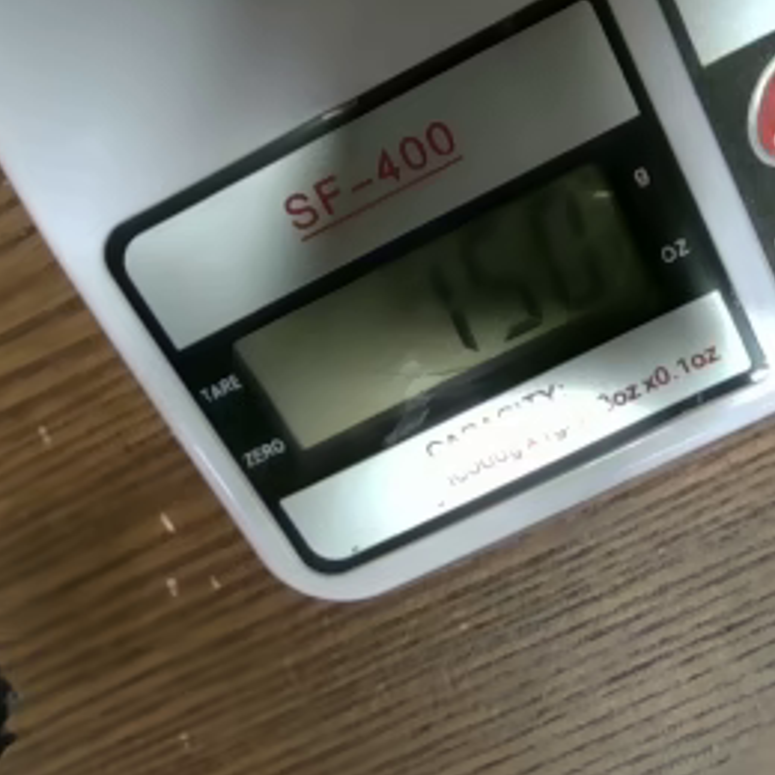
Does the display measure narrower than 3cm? yes
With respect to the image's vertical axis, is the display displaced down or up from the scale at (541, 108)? down
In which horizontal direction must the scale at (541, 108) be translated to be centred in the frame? left
